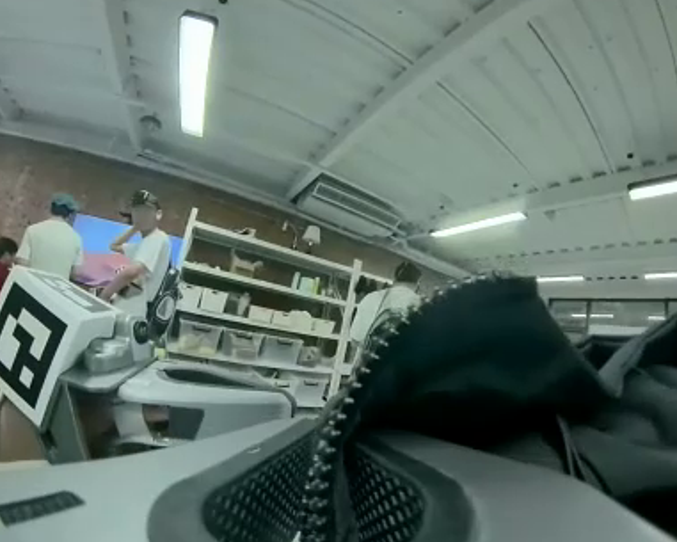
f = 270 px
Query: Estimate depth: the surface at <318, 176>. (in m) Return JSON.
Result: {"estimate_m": 3.15}
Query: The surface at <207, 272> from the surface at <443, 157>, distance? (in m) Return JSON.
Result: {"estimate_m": 2.71}
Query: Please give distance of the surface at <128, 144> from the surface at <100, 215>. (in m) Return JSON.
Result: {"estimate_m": 0.96}
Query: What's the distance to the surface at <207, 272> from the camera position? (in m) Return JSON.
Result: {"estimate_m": 2.67}
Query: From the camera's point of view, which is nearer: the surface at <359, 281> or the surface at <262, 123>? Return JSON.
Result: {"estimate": "surface at <262, 123>"}
